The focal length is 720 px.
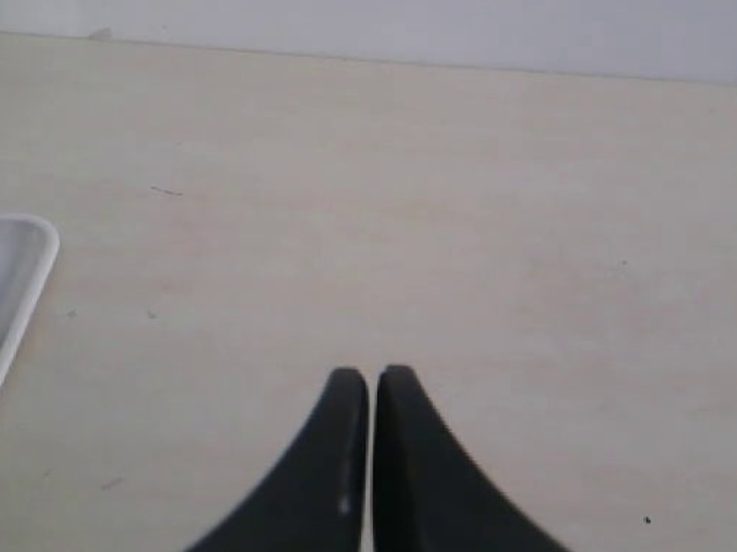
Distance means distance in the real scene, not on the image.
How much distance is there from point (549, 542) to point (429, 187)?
433mm

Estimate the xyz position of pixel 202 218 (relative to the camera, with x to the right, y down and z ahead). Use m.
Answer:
(-0.103, -0.036, 0.450)

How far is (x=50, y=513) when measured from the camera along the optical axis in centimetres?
28.8

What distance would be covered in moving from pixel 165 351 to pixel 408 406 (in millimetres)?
277

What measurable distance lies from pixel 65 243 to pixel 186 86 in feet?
0.742

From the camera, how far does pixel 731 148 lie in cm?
57.7

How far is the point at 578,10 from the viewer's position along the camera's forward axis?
2.065 feet

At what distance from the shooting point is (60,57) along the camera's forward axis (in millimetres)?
626

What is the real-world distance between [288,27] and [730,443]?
0.498 m

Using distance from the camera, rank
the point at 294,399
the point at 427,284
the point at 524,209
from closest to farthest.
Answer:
the point at 294,399, the point at 427,284, the point at 524,209

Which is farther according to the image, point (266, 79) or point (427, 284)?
point (266, 79)

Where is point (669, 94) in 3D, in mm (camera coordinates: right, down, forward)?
(277, -168, 655)

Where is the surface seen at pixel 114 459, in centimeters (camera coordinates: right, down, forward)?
(-10.5, 7.6, 30.9)

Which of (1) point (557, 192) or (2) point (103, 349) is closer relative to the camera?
(2) point (103, 349)

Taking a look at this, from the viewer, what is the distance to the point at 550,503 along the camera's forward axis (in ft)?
1.004

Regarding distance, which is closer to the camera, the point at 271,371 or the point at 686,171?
the point at 271,371

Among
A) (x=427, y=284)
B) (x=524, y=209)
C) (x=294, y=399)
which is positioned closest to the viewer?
(x=294, y=399)

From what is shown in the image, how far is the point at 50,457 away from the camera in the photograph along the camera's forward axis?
307 mm

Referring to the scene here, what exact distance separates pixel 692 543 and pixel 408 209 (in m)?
0.254

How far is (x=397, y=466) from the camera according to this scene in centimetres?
8.8

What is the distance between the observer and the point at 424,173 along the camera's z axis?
0.512 m

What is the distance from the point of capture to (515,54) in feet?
2.164

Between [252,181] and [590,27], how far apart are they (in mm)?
356
